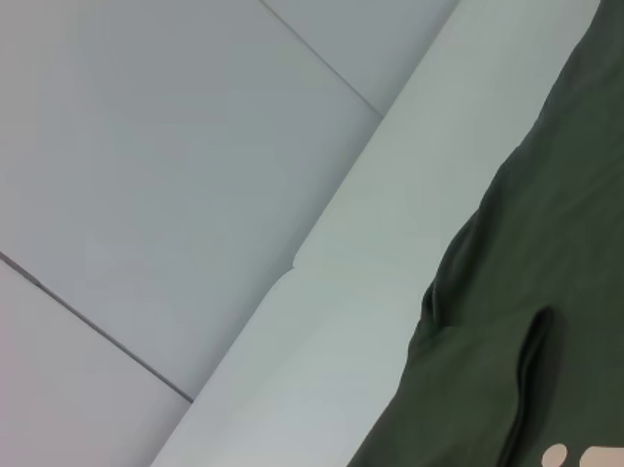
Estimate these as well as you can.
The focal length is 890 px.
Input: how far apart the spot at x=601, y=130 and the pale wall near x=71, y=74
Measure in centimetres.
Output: Approximately 51.2 cm.
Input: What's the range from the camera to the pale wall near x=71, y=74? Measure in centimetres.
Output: 85.7 cm.
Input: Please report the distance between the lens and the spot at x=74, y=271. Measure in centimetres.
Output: Depth: 84.3 cm.
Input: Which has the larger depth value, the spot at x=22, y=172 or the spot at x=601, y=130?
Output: The spot at x=22, y=172 is deeper.
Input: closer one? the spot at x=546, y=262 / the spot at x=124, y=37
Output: I'd say the spot at x=546, y=262.
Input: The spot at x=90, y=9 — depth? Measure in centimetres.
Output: About 87.1 cm from the camera.
